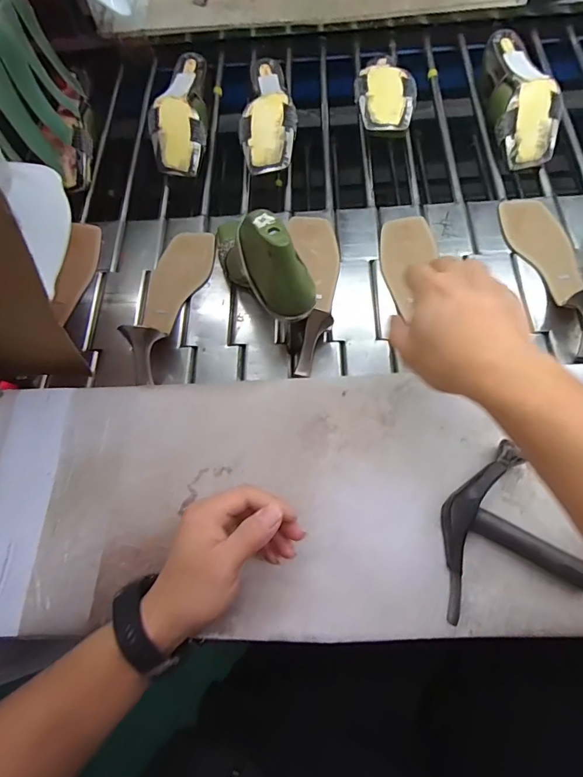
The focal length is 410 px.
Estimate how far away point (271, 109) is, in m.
0.62
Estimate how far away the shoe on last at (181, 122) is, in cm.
65.9
